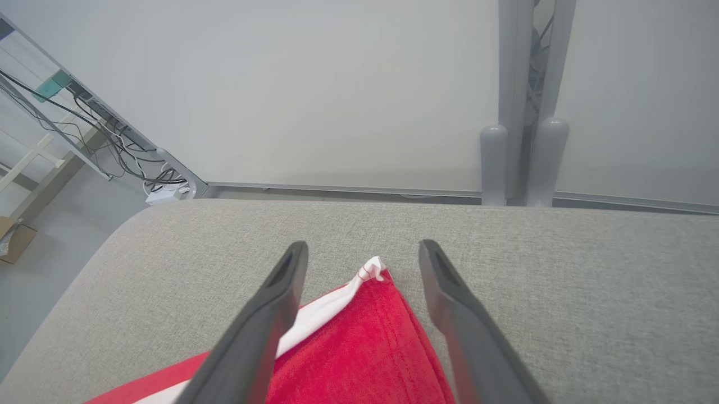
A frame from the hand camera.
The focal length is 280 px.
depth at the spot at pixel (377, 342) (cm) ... 19
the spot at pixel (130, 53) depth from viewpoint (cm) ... 49
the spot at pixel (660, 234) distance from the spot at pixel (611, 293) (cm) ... 6
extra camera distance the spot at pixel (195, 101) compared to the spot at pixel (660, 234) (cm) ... 38
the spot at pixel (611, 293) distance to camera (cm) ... 16
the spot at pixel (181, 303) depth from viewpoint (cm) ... 28
